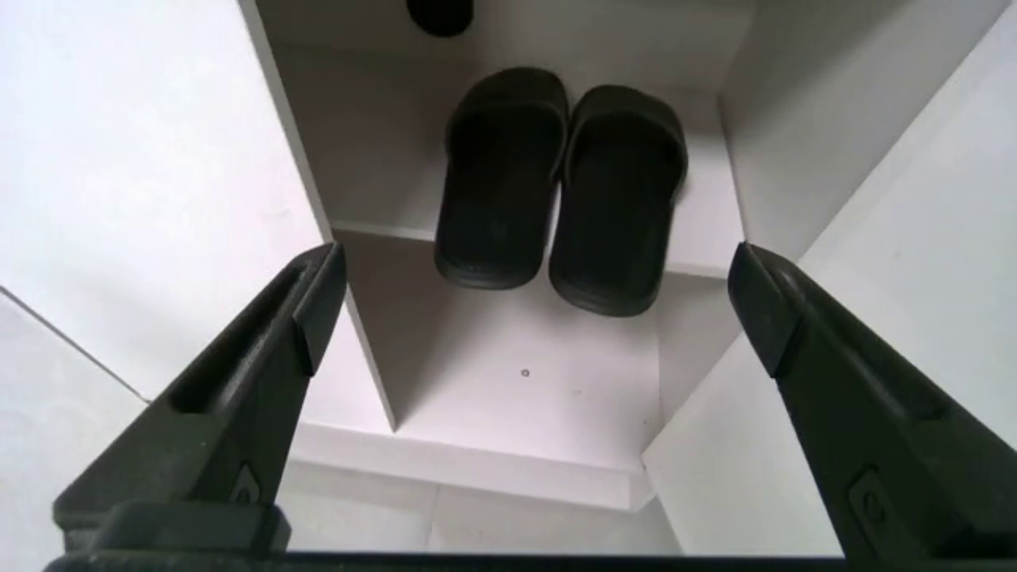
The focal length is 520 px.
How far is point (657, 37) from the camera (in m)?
0.417
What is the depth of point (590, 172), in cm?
34.1
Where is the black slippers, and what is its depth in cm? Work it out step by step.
Pixel: (612, 191)
Endpoints: (448, 167), (671, 212)
Size in the image = sqrt((671 - 448)^2 + (212 - 167)^2) = 227 px
Physical size: about 14.8 cm
Distance from the camera = focal length * physical size / size in the image = 520 * 14.8 / 227 = 33.9 cm
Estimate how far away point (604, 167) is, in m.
0.342
